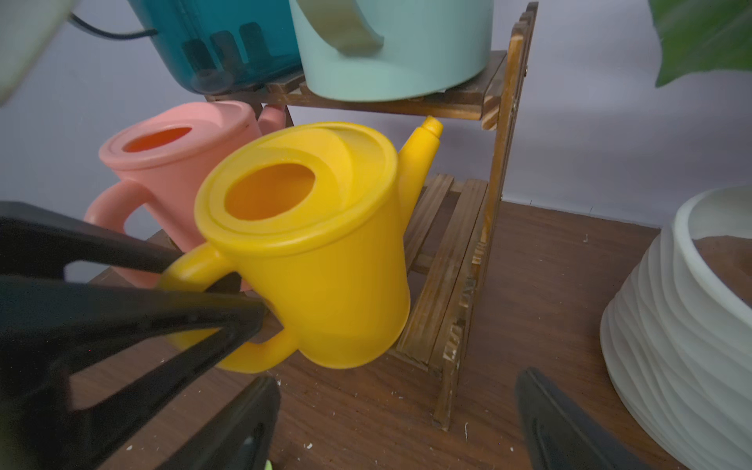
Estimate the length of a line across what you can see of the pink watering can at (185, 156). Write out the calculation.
True span ≈ 9.7 cm
Edges: (164, 230), (202, 102)
Apparent span = sqrt((202 - 164)^2 + (230 - 102)^2) = 134 px
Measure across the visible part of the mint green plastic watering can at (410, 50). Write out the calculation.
True span ≈ 11.0 cm
Edges: (299, 50), (489, 50)
Apparent span = 489 - 299 = 190 px
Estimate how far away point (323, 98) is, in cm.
20.3
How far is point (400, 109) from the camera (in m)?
0.162
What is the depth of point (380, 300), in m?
0.148
